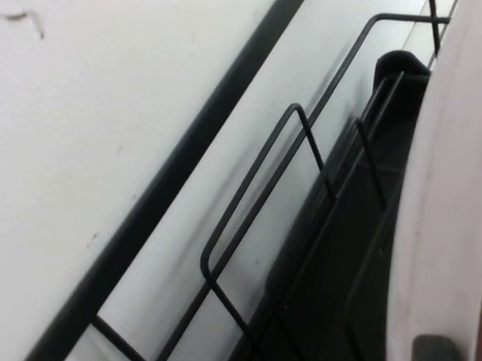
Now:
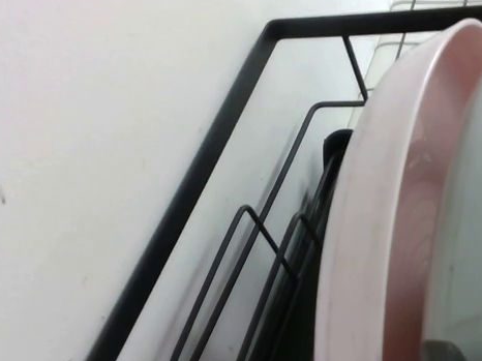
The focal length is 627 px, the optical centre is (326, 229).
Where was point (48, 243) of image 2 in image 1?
[86, 96]
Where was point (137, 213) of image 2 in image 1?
[182, 87]
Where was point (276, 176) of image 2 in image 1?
[326, 86]
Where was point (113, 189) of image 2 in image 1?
[161, 53]
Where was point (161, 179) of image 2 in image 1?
[212, 55]
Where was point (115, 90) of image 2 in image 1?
out of view
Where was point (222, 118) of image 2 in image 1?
[282, 3]
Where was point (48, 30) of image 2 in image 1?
out of view
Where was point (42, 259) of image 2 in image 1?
[79, 112]
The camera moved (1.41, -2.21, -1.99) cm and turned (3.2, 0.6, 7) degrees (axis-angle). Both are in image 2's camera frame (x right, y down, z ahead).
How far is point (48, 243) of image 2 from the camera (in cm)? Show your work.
Same point in image 1: (86, 96)
Lens distortion: small
Corrected for the turn = (86, 96) rotated by (-3.2, -0.6, -7) degrees = (68, 162)
Disparity in y = 162 - 243 = -81 px
Pixels from centre = 162 - 229 = -67 px
Depth = (focal length * move down - pixels from centre * move ahead) / disparity = (627 * (-2.21) - (-67) * (-1.99)) / (-81) = (-1385.67 - 133.33) / (-81) = -1519 / (-81) = 18.8 cm
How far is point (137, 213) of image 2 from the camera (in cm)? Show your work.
Same point in image 1: (182, 87)
Lens distortion: small
Corrected for the turn = (182, 87) rotated by (-3.2, -0.6, -7) degrees = (163, 142)
Disparity in y = 142 - 213 = -71 px
Pixels from centre = 142 - 229 = -87 px
Depth = (focal length * move down - pixels from centre * move ahead) / disparity = (627 * (-2.21) - (-87) * (-1.99)) / (-71) = (-1385.67 - 173.13) / (-71) = -1558.8 / (-71) = 22.0 cm
